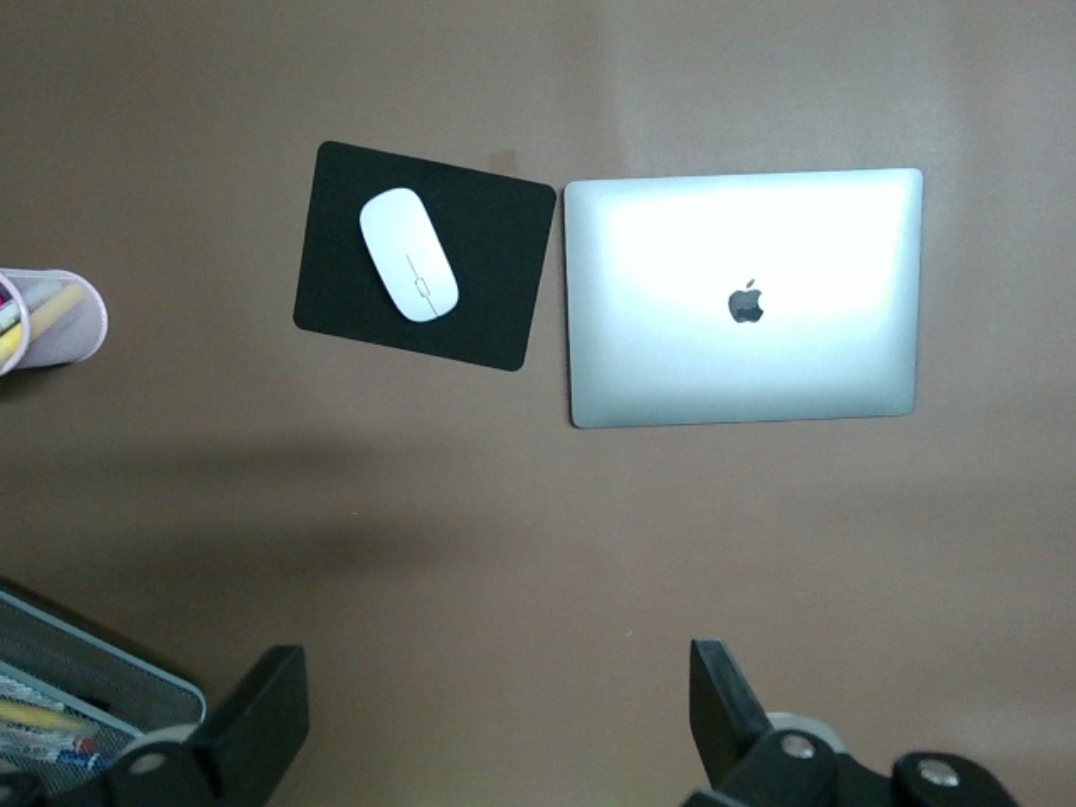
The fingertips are 17 in off the table.
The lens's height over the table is 23 in.
